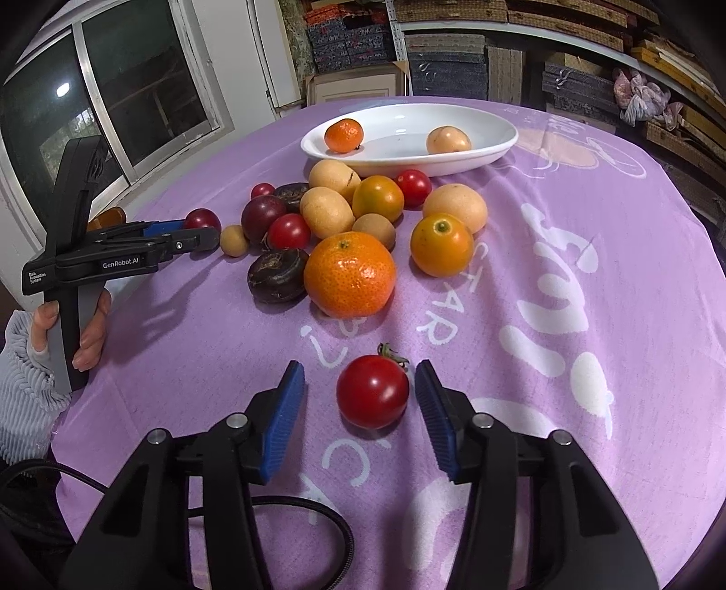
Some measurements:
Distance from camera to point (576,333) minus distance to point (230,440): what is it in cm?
5.3 cm
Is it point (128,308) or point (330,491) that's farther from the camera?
Point (128,308)
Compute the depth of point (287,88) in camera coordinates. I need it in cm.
128.3 cm
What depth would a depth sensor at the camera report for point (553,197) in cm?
20.5 cm
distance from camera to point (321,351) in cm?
14.9 cm
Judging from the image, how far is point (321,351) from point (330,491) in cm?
7.5 cm
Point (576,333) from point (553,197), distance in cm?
16.0 cm
